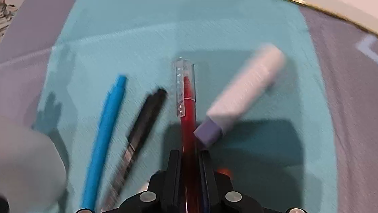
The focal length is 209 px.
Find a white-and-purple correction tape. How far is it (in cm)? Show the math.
Pixel: (241, 95)
Edges: (228, 84), (250, 106)
Size in the image = sqrt((250 - 228)^2 + (106 - 84)^2) = 31 px
Actual size: about 1.8 cm
Distance from the camera = focal length * actual size / size in the image = 209 * 1.8 / 31 = 12.1 cm
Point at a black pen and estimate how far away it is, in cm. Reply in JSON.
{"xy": [140, 132], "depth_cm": 13.4}
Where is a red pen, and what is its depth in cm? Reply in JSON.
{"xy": [189, 108], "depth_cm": 13.3}
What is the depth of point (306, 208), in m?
0.105
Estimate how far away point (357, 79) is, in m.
0.128
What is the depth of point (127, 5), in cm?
19.0
